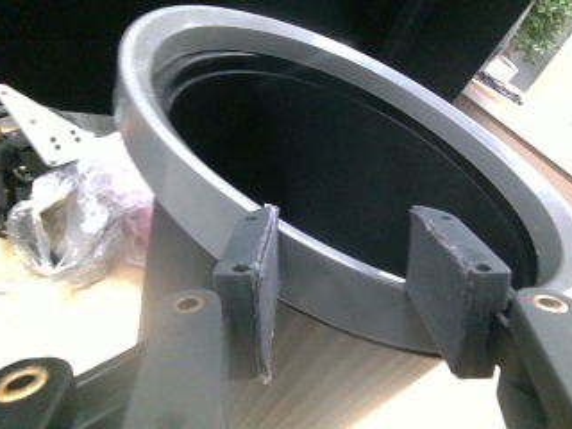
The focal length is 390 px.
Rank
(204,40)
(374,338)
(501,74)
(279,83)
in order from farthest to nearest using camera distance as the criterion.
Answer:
(501,74), (279,83), (204,40), (374,338)

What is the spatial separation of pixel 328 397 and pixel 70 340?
10.99 inches

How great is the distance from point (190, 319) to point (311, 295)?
0.187ft

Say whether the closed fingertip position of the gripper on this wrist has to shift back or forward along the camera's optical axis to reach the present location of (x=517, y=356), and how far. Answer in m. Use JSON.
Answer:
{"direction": "back", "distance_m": 0.048}

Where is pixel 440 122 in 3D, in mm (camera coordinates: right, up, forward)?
(118, 70, 287)

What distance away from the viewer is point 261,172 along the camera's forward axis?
30.2cm

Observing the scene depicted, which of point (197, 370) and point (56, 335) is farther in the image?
point (56, 335)

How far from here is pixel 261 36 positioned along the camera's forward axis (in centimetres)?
26.3

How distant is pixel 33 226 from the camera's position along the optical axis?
0.343 meters

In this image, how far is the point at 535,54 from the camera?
3.716 metres

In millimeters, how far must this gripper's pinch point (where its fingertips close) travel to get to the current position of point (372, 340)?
39

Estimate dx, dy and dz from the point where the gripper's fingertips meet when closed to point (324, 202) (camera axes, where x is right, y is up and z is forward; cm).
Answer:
(1.5, 1.6, 20.0)

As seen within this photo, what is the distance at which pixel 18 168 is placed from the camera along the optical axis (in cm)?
37.1

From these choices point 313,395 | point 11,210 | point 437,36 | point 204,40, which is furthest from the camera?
point 437,36

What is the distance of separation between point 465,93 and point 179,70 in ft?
5.249

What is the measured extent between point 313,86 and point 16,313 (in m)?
0.325

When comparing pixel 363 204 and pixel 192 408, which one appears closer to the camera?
pixel 192 408

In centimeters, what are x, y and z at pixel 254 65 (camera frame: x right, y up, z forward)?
(-2.1, 10.4, 27.2)

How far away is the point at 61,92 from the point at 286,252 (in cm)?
145.7

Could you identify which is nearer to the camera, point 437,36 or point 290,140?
point 290,140

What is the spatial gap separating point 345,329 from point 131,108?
0.113 metres

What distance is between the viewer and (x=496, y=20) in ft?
4.038

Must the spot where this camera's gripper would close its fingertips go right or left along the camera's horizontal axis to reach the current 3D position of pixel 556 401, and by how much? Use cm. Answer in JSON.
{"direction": "right", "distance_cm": 2.0}

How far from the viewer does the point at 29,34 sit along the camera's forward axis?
3.776 feet

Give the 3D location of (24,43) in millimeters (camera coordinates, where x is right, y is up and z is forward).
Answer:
(-751, 492, 1163)

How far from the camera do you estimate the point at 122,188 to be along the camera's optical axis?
385 millimetres

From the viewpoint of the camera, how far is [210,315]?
66 mm
